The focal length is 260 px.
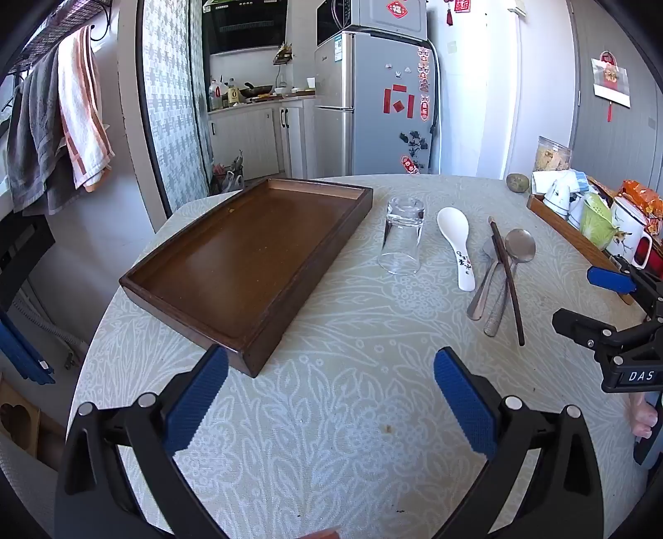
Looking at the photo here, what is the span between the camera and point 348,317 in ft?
0.641

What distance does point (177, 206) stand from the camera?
0.924 meters

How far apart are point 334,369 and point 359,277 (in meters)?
0.096

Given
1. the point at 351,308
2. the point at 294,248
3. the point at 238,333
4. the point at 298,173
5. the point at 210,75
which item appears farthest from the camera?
the point at 210,75

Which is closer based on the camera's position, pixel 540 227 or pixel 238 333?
pixel 238 333

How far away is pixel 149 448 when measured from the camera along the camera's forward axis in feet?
0.134

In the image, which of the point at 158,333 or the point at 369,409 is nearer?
the point at 369,409

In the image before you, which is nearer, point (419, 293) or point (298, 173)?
point (419, 293)

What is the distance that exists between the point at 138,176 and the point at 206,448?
2.196ft

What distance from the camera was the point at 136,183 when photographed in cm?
48.4

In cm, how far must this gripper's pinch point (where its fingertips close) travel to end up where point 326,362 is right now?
4.3

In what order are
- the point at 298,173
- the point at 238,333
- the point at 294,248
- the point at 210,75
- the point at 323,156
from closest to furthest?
1. the point at 238,333
2. the point at 294,248
3. the point at 323,156
4. the point at 298,173
5. the point at 210,75

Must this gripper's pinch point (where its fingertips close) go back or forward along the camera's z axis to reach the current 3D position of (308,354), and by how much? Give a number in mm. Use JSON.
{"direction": "forward", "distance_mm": 40}

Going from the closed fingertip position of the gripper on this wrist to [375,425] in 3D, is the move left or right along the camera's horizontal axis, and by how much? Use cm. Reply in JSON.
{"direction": "right", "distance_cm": 2.7}

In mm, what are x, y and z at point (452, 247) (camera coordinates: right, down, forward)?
(142, -31, 269)

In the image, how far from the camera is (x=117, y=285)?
2.036 ft

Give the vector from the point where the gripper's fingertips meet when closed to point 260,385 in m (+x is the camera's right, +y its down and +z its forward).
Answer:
(-0.045, 0.038, 0.021)

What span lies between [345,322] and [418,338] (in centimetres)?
5.7

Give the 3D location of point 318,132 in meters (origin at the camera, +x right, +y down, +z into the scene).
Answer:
(-0.051, -0.668, 1.065)

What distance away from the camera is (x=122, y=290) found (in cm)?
22.3

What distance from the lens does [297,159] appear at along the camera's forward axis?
1.359 m

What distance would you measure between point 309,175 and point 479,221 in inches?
44.44

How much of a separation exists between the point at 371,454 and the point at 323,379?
5.8 centimetres

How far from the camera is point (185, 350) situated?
0.557 feet

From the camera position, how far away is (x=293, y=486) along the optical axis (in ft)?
0.329

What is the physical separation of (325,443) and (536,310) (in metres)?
0.223

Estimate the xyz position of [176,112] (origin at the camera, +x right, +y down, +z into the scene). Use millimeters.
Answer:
(-746, -788, 886)
